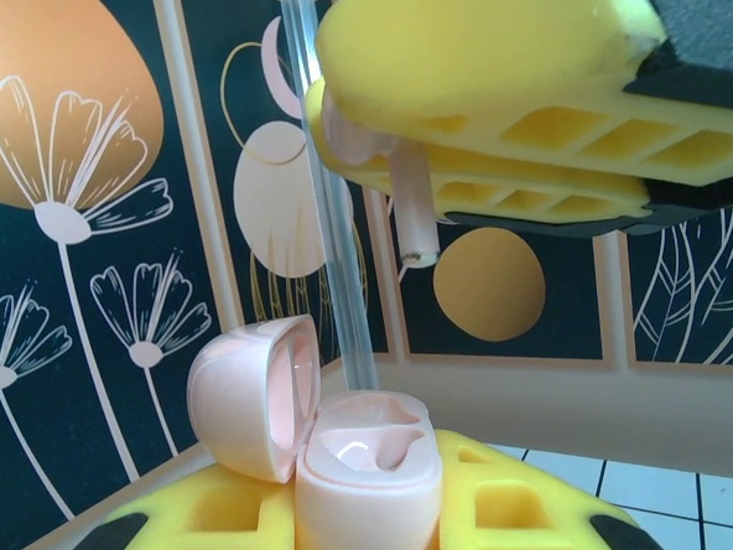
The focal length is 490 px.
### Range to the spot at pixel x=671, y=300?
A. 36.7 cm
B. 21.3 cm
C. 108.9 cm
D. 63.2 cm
D. 63.2 cm

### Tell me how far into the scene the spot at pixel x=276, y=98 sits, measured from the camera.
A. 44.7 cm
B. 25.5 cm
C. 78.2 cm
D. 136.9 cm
C. 78.2 cm

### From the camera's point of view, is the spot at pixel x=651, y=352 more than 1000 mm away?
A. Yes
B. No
B. No

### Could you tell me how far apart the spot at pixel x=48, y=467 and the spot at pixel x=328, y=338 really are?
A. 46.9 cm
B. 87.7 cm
A. 46.9 cm

